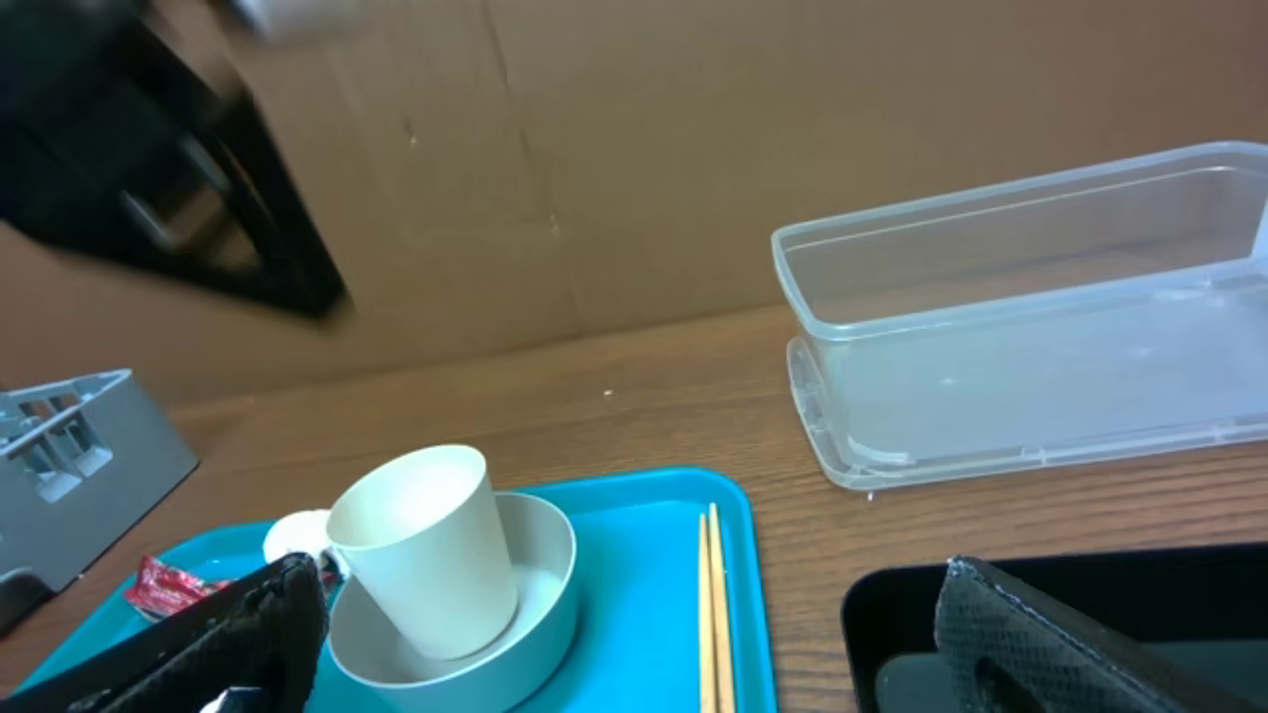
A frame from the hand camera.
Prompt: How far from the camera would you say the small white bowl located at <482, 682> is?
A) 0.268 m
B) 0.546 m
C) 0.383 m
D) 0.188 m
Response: A)

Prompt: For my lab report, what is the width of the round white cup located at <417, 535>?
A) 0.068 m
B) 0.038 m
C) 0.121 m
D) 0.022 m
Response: A)

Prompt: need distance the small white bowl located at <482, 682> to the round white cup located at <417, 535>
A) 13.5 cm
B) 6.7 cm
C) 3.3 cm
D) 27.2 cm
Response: B)

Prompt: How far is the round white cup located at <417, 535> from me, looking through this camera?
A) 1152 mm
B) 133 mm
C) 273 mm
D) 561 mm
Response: C)

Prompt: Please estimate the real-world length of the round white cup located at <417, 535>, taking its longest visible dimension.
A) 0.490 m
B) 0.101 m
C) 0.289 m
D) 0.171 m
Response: B)

